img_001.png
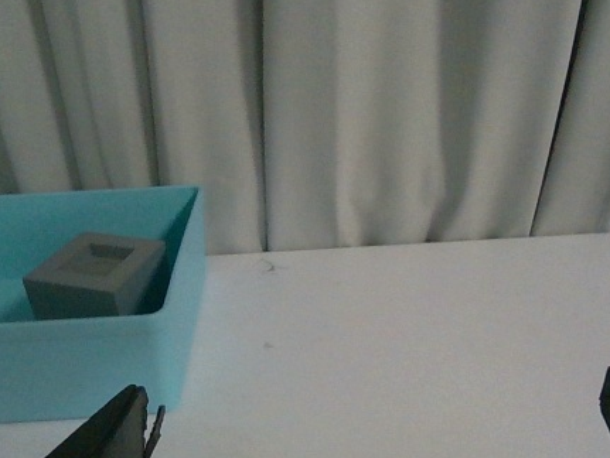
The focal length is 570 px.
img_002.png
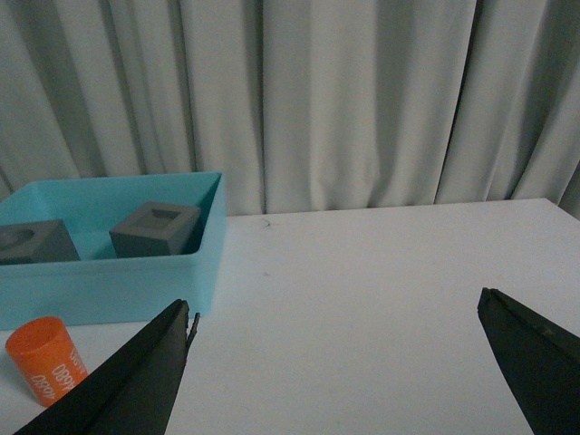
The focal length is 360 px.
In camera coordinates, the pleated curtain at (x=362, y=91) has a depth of 56.9 cm.
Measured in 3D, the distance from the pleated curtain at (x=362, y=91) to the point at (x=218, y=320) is 40.6 cm.
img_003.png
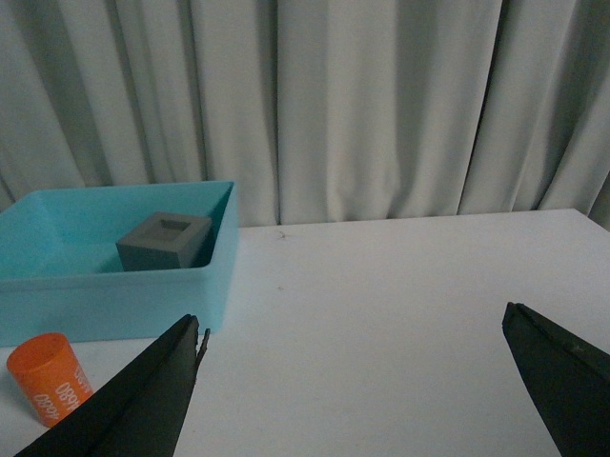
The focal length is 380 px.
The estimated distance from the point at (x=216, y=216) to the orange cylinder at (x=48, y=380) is 34.5 cm.
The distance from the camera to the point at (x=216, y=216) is 62.8 cm.
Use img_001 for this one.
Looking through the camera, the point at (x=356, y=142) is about 62.1 cm away.
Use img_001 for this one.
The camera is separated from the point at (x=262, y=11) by 54.7 cm.
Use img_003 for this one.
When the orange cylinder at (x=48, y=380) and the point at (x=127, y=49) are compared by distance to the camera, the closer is the orange cylinder at (x=48, y=380).
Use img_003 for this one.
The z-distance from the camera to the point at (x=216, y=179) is 62.0 cm.
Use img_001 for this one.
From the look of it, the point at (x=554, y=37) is 55.7 cm from the camera.
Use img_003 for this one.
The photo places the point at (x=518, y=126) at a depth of 59.1 cm.
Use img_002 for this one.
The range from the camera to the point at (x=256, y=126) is 60.1 cm.
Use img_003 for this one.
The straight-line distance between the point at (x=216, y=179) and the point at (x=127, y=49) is 21.8 cm.
